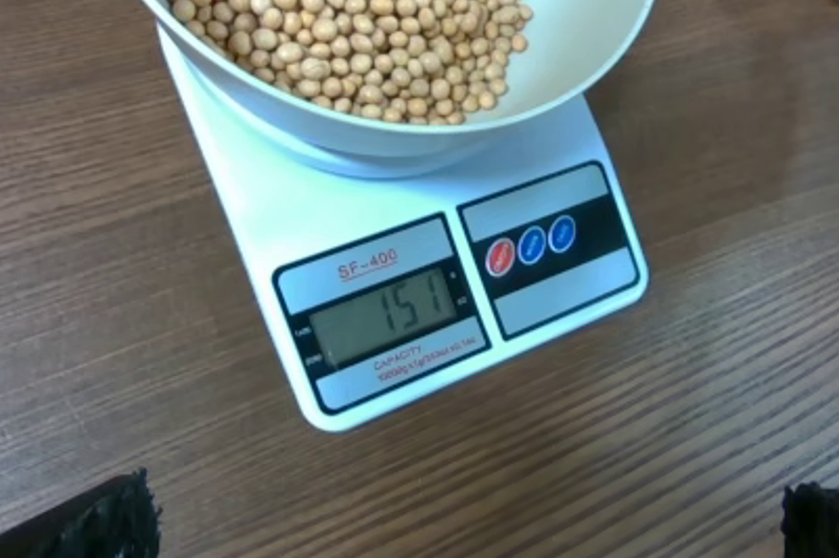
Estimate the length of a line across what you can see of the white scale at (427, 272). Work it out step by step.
Real size ≈ 14.9 cm
Edge pixels: (236, 238), (584, 106)
Size in the image = √((584 − 236)² + (238 − 106)²) = 372 px
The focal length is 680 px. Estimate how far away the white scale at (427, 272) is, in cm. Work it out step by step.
Depth = focal length × real size ÷ size in the image = 680 × 14.9 ÷ 372 = 27.2 cm
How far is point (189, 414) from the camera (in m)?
0.239
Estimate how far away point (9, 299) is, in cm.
22.8
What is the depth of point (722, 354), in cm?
31.2
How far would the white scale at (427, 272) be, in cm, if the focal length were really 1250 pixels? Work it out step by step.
Depth = focal length × real size ÷ size in the image = 1250 × 14.9 ÷ 372 = 50.1 cm
